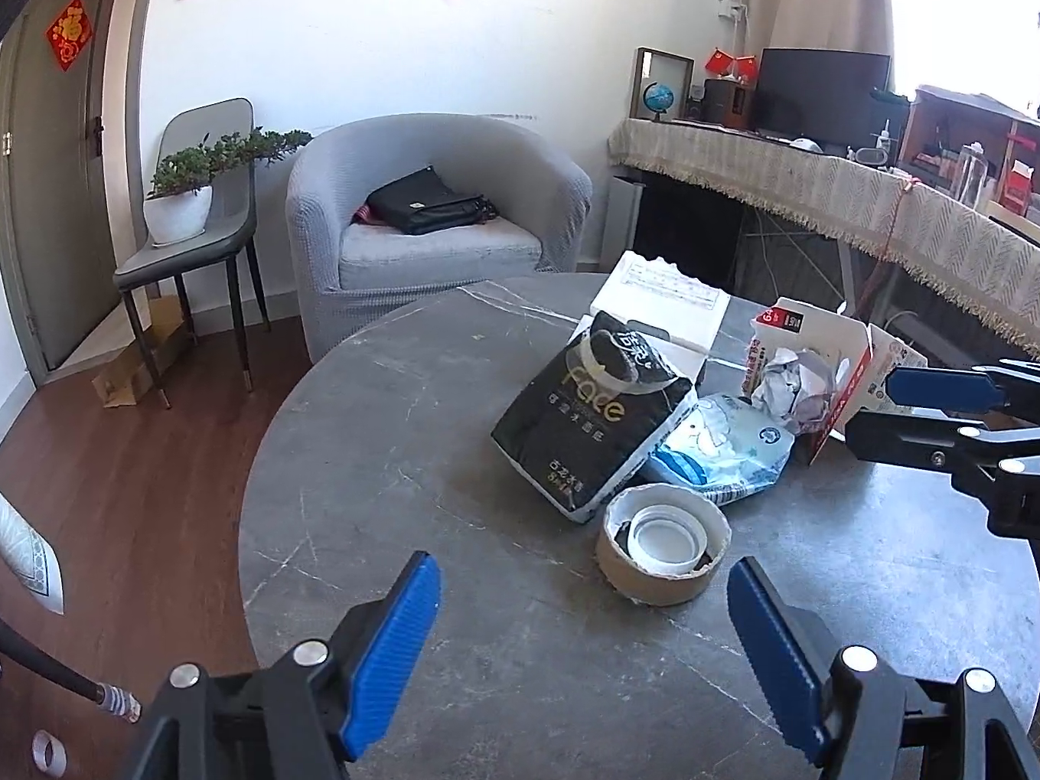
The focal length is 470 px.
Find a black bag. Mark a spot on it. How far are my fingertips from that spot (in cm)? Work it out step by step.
Where the fingertips would meet: at (579, 560), depth ~ 13.1 cm
Black bag: at (592, 420), depth ~ 18.6 cm
Forward = object depth - fingertip depth = 18.6 - 13.1 = 5.5 cm
Right of the fingertips ~ 0.5 cm
Down from the fingertips ~ -4.1 cm
Straight-line distance = sqrt(forward**2 + right**2 + down**2) = sqrt(5.5**2 + 0.5**2 + (-4.1)**2) = 6.9 cm
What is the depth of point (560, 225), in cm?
103.5
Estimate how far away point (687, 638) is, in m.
0.15
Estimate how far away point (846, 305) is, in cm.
111.2
